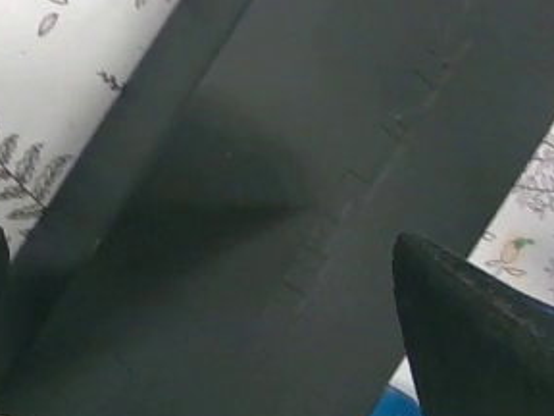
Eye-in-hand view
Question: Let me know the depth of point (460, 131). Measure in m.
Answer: 0.18 m

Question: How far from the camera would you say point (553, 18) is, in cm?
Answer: 19 cm

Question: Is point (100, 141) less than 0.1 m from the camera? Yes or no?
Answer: no

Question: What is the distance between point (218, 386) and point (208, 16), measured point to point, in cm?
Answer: 8 cm

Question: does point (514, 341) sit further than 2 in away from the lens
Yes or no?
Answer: yes

